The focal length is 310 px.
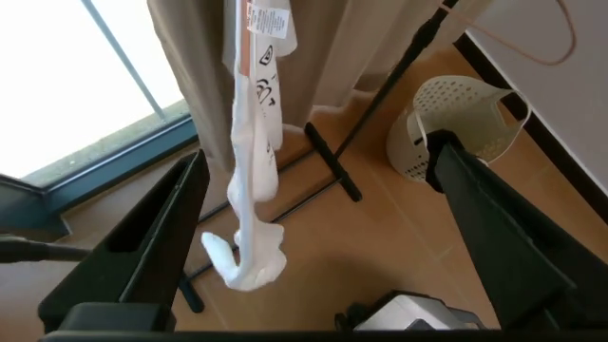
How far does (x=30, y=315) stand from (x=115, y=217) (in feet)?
1.297

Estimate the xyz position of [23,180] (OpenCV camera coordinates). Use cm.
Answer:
(-92.9, 3.4, 101.6)

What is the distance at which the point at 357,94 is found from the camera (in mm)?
1442

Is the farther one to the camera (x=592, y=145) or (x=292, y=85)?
(x=592, y=145)

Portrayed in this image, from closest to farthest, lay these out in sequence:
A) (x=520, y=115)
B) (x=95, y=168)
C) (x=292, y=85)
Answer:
(x=292, y=85) < (x=95, y=168) < (x=520, y=115)

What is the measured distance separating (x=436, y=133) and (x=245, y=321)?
0.949 meters

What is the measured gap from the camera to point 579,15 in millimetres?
1115

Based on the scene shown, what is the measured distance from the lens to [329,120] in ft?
4.540

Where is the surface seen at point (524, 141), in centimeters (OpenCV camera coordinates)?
(110.8, -14.7, 149.5)

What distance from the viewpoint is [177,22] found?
1.482 feet

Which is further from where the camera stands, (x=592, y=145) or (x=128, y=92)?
(x=592, y=145)

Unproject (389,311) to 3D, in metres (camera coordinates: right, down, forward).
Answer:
(0.282, 0.441, 0.958)

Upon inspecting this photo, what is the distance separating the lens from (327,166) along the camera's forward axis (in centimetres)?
131.5

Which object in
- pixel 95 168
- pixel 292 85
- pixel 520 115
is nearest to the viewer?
pixel 292 85

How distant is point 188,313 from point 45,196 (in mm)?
671

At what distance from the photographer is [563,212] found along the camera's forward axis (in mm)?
1405

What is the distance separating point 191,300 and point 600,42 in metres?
1.742

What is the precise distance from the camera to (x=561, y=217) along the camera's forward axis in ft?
4.578

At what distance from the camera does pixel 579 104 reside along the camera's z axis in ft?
4.121

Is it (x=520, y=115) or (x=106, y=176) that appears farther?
(x=520, y=115)

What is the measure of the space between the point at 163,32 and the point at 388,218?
107.6cm

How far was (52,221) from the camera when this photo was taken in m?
1.056

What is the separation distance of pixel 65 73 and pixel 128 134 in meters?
0.402
